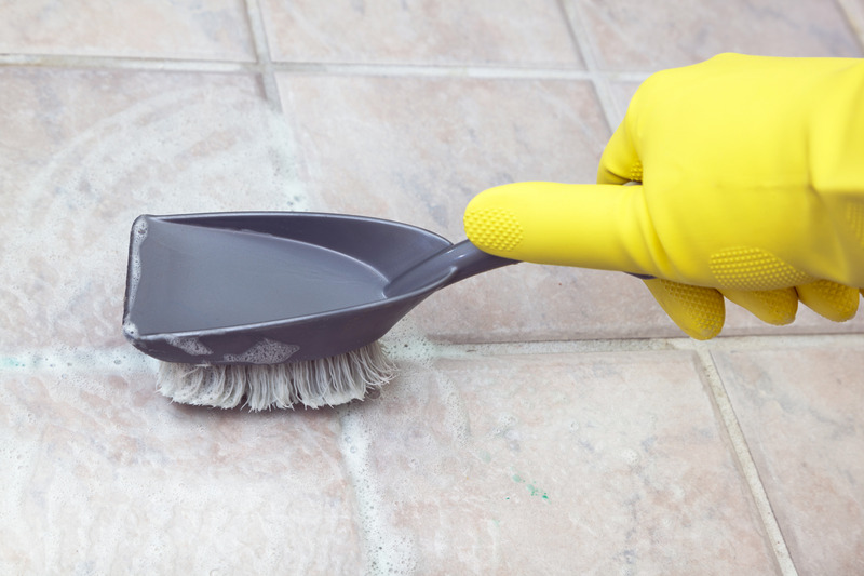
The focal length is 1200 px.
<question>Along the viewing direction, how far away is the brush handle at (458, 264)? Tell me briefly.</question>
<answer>54 cm from the camera.</answer>
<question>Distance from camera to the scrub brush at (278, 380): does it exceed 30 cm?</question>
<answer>yes</answer>
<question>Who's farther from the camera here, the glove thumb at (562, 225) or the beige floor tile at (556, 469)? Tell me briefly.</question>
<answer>The beige floor tile sits farther back.</answer>
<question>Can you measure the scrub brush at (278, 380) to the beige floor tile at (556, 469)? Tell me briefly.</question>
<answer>Estimated: 14 cm.</answer>
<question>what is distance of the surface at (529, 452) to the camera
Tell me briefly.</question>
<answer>About 58 cm.</answer>
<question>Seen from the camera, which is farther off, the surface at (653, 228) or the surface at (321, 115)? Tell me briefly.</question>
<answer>The surface at (321, 115), it's more distant.</answer>
